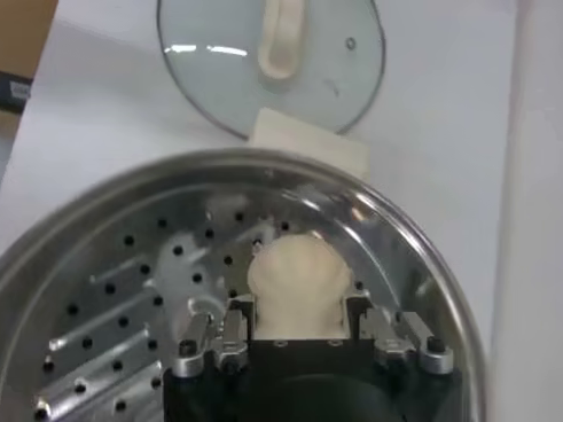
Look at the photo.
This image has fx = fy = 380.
Question: Let me know the depth of the surface at x=78, y=283. Give it in cm. Number only.
Answer: 24.2

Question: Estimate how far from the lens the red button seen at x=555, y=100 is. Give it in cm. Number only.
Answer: Not in this picture.

Question: Give the pixel coordinates of a perforated tray.
Answer: x=108, y=334

